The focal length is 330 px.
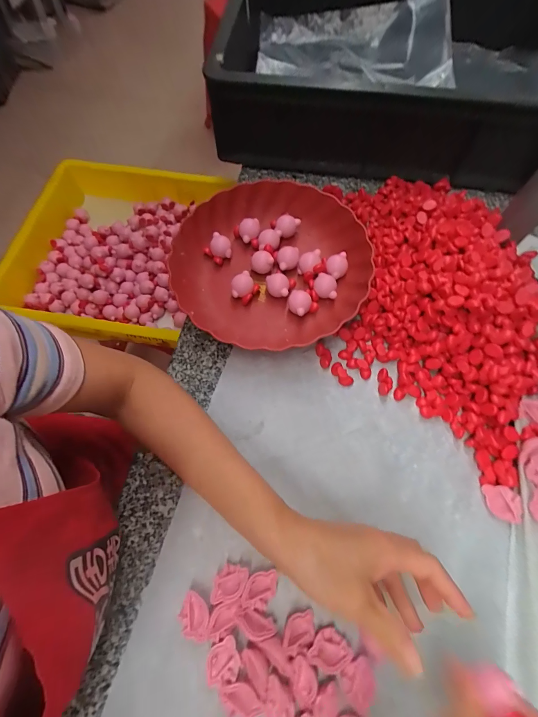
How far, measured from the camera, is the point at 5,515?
7.09 inches

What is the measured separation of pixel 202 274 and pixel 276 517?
0.321 meters

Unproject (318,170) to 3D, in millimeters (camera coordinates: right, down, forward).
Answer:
(79, -299, 518)

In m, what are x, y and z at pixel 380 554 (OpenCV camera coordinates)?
(0.079, 0.140, 0.233)

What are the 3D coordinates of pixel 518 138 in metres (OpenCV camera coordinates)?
(0.330, -0.292, 0.433)

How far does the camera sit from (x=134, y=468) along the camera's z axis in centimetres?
34.9

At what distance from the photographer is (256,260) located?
1.431 feet

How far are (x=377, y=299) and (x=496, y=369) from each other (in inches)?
5.71

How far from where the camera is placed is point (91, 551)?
0.802 ft

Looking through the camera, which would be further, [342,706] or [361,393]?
[361,393]

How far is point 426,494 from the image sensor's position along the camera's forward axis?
342 millimetres

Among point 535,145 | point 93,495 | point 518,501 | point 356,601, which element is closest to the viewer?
point 356,601

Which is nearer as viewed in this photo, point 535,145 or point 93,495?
point 93,495

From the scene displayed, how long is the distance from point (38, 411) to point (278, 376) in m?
0.234

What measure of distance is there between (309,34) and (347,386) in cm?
75.5

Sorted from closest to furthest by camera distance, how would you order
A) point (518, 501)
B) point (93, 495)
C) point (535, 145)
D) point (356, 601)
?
point (356, 601) → point (93, 495) → point (518, 501) → point (535, 145)

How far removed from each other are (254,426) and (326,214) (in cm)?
30.1

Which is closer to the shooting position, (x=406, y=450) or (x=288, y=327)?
(x=406, y=450)

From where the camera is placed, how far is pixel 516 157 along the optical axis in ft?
1.498

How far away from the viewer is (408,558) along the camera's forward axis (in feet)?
0.769

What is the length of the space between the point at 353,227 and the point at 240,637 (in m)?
0.470

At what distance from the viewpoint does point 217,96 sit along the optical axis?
0.418 meters

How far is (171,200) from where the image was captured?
80.7 centimetres
